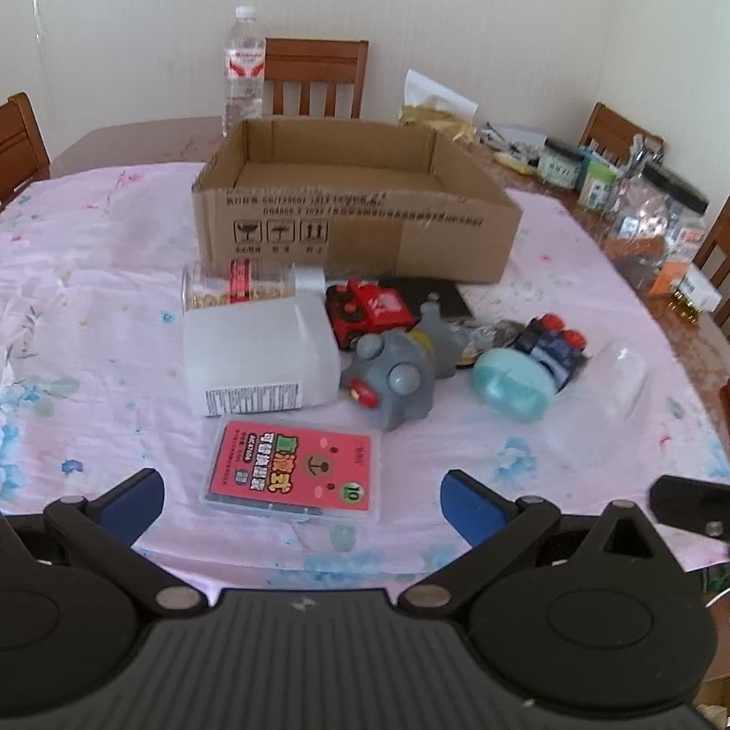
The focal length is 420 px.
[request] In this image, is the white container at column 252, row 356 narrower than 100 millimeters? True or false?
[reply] true
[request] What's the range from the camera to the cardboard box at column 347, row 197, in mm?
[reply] 278 millimeters
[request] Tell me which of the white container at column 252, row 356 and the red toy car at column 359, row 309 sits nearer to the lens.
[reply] the white container
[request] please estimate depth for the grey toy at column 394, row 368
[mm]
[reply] 223 millimeters
